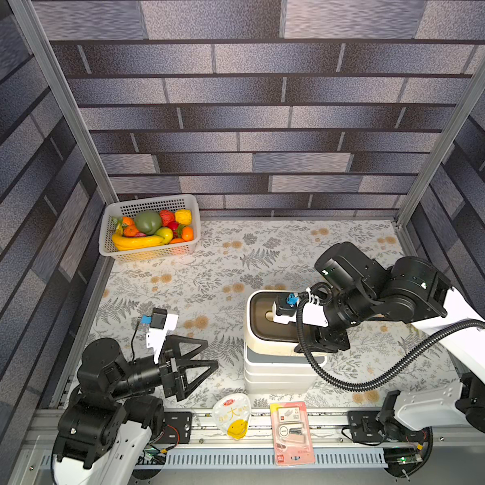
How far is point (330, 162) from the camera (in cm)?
107.7
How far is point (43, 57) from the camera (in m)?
0.77
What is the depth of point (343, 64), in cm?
83.6
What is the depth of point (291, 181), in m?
1.14
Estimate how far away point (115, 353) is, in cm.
47.1
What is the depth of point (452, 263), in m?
0.97
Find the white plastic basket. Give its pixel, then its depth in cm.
(148, 228), 108.9 cm
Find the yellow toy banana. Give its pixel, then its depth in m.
(120, 242), 1.068 m
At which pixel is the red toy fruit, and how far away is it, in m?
(167, 216), 1.152 m
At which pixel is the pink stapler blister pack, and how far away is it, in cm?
(290, 422), 75.1 cm
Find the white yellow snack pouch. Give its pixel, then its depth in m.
(231, 412), 0.698 m
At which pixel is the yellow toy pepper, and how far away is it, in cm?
(183, 216), 116.6 cm
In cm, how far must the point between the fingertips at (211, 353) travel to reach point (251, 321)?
10.5
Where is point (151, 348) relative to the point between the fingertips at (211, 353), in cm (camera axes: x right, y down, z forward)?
-10.8, -2.3, -4.1
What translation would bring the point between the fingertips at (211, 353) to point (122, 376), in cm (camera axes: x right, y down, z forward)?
-14.2, 0.9, -8.7
